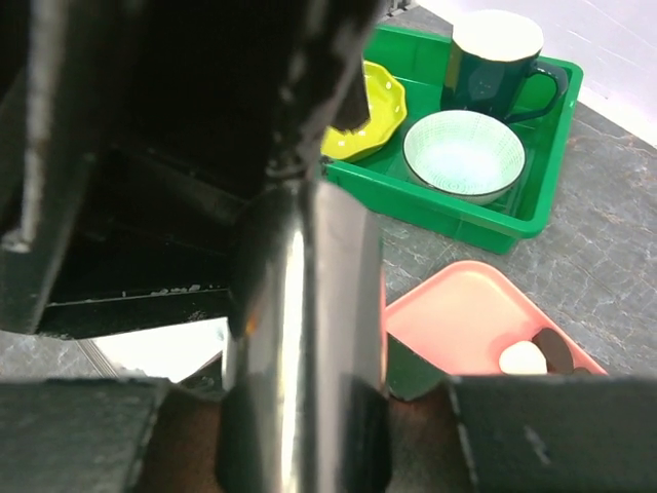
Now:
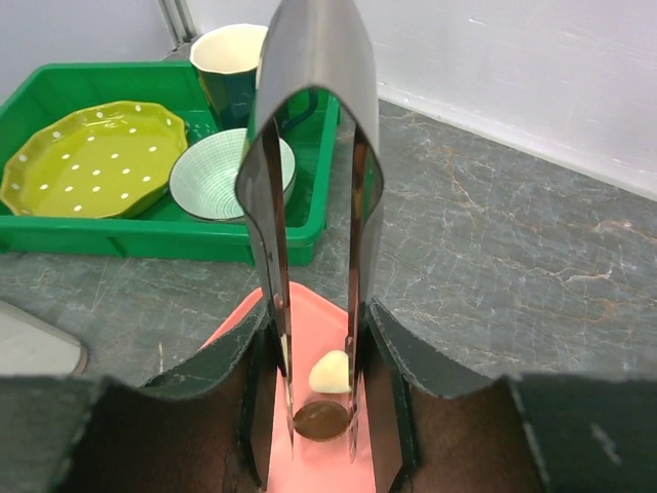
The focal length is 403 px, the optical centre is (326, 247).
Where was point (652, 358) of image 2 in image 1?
out of view
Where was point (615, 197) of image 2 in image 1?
out of view
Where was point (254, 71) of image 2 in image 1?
[518, 63]
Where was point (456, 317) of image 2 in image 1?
[644, 349]
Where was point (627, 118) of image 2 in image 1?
out of view
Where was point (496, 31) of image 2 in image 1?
out of view
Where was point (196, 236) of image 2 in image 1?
[425, 201]
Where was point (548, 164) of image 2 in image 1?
out of view
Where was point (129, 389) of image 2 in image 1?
on the gripper
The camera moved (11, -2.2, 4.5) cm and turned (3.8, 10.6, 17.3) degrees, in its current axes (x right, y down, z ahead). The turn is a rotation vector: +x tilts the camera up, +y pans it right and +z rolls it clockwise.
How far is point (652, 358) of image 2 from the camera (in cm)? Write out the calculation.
Same point in image 1: out of view, so can't triangulate
Depth ≈ 29.1 cm
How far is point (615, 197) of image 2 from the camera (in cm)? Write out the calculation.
Same point in image 1: out of view, so can't triangulate
Depth ≈ 37.8 cm
